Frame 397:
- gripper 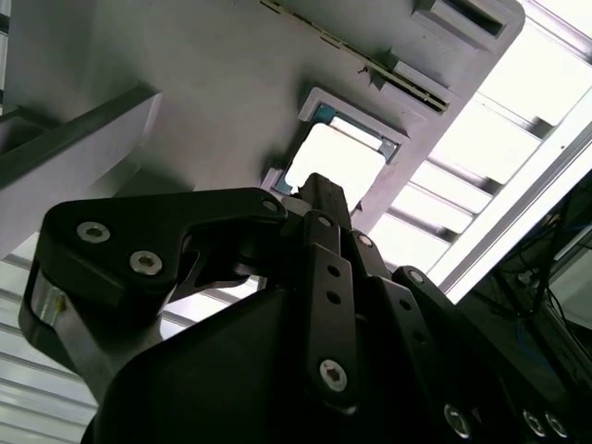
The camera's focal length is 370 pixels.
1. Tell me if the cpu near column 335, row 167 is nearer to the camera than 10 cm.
No.
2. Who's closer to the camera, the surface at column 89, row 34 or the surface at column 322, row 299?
The surface at column 322, row 299, it seems.
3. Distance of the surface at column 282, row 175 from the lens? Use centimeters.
Roughly 19.8 cm from the viewpoint.
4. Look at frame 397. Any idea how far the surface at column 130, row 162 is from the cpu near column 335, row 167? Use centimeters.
I'd say 11.8 cm.
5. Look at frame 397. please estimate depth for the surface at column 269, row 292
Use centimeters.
The depth is 9.0 cm.
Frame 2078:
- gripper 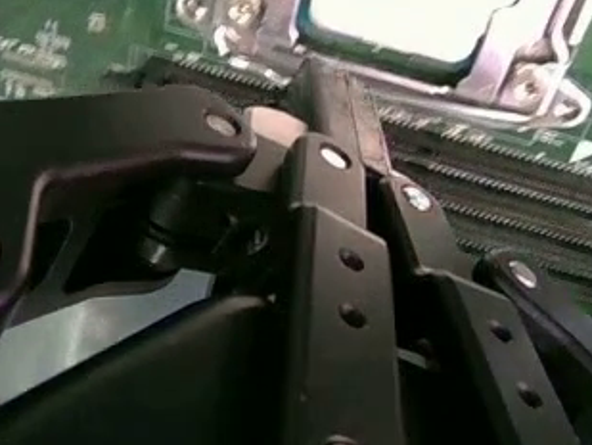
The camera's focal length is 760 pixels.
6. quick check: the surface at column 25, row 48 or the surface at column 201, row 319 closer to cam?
The surface at column 201, row 319, it seems.
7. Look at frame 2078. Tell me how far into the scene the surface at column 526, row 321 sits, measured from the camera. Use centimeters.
It's 11.6 cm away.
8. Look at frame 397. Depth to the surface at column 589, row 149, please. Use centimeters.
The surface at column 589, row 149 sits about 20.2 cm away.
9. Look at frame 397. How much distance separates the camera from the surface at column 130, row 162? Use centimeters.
Somewhere near 21.1 cm.
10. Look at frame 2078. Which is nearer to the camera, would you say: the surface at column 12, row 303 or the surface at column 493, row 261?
The nearer one is the surface at column 12, row 303.
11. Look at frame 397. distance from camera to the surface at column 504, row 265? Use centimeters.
Maybe 121.5 cm.
